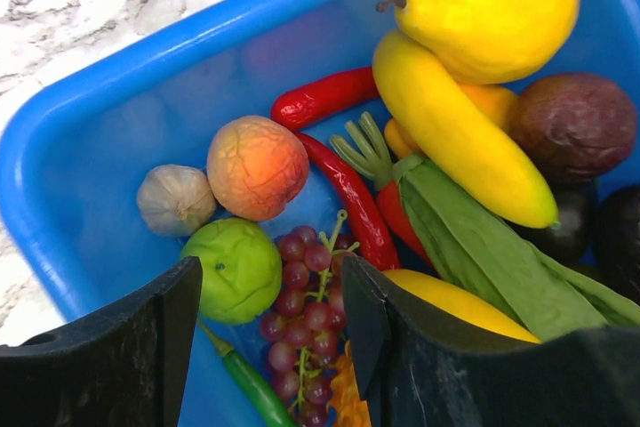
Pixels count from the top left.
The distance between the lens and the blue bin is 0.175 metres.
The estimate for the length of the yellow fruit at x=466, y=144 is 0.140 metres.
